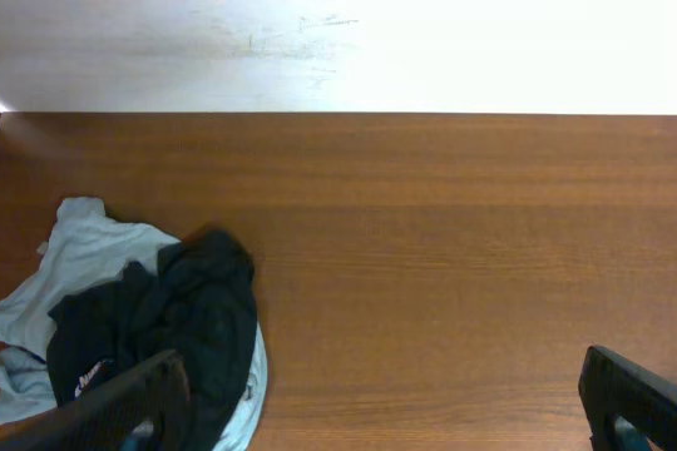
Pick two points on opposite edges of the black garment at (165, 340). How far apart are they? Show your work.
True size ≈ 21.8 cm
Opposite edges: (52, 340), (253, 340)
Apparent size = 253 − 52 = 201 px
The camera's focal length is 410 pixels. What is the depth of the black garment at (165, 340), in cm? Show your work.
Distance from the camera = focal length × true size ÷ apparent size = 410 × 21.8 ÷ 201 = 44.5 cm
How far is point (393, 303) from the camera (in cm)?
51.5
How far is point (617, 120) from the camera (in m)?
0.61
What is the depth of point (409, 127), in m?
0.60
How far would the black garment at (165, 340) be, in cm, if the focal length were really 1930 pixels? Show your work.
Distance from the camera = focal length × true size ÷ apparent size = 1930 × 21.8 ÷ 201 = 209.3 cm
